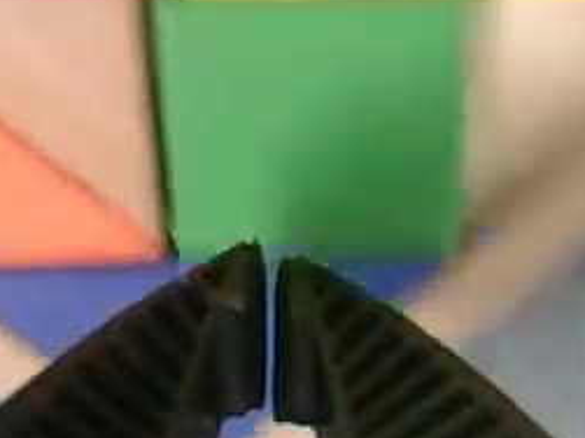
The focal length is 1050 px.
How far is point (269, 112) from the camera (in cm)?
12.7
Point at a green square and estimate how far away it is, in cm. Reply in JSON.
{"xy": [311, 112], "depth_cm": 12.7}
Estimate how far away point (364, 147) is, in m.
0.13
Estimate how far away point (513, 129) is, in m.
0.14
